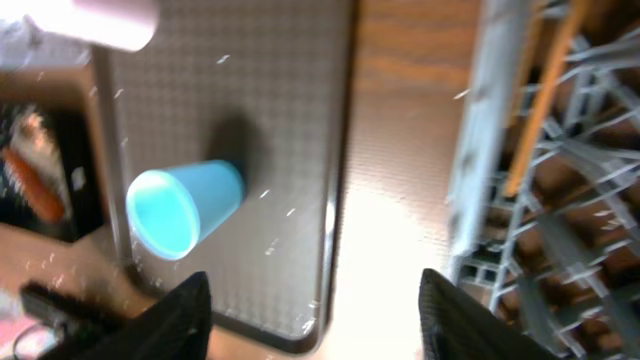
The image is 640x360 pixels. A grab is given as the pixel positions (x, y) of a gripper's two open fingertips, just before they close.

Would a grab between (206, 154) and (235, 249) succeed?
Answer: No

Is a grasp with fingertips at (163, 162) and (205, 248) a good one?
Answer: Yes

